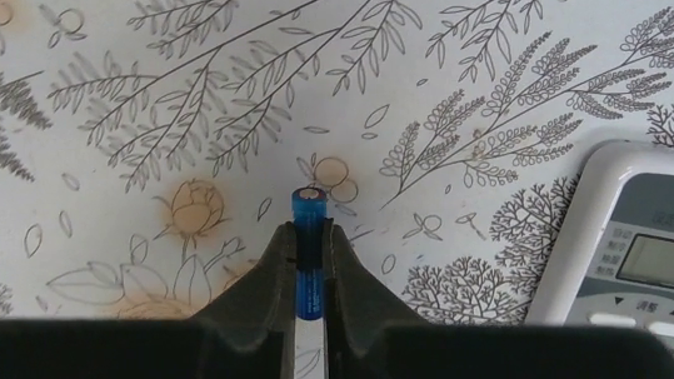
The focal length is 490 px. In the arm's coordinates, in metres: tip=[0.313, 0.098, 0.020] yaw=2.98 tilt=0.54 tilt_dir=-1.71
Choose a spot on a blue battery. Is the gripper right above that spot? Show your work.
Blue battery: pixel (309, 200)
Where the gripper would land: (312, 237)
Gap right in the image ≈ -0.001 m
Gap up in the image ≈ 0.013 m
Image right, in the arm's axes = (cos(yaw), sin(yaw)) = (cos(2.98), sin(2.98)) = (-0.987, 0.161)
Image up, in the arm's axes = (-sin(yaw), cos(yaw)) = (-0.161, -0.987)
Move = gap right · image right + gap up · image up = -0.001 · (-0.987, 0.161) + 0.013 · (-0.161, -0.987) = (-0.001, -0.013) m
New position = tip + move = (0.313, 0.098) + (-0.001, -0.013) = (0.312, 0.085) m
Length of the move = √((-0.001)² + (-0.013)²) = 0.013 m
Lined up (within 0.02 m)? 0.013 < 0.02, so yes
